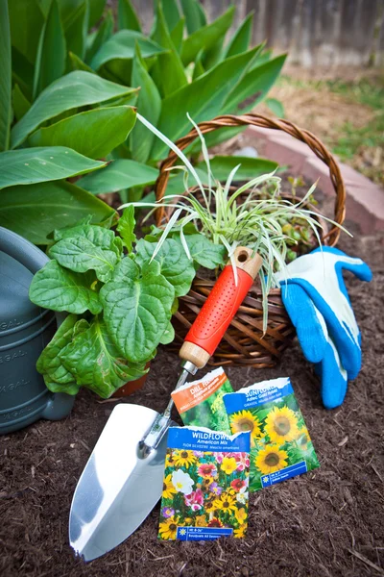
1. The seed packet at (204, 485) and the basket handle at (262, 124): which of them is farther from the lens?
The basket handle sits farther back.
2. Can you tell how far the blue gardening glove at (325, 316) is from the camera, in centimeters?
It's 89.3 centimeters away.
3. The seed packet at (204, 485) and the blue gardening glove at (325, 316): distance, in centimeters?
They're about 24.4 centimeters apart.
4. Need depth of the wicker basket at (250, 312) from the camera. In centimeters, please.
I'd estimate 88.3 centimeters.
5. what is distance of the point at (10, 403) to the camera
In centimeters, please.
It's about 83.0 centimeters away.
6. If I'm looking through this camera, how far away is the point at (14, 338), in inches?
About 31.6 inches from the camera.
